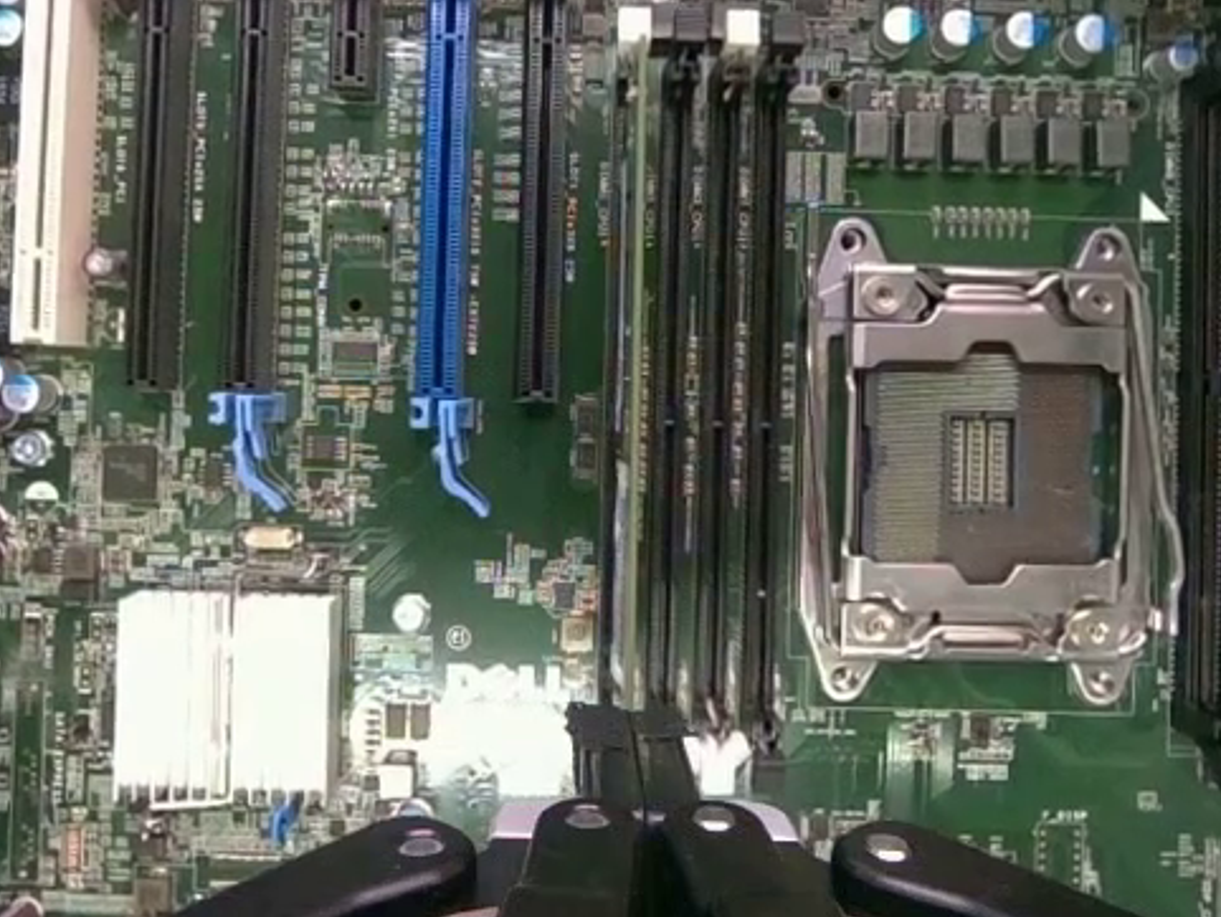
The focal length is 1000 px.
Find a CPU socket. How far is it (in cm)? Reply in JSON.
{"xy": [984, 482], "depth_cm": 21.3}
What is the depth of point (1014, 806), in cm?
21.4
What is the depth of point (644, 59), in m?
0.196
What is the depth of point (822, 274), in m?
0.216
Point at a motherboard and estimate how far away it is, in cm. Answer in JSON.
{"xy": [738, 239], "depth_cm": 21.6}
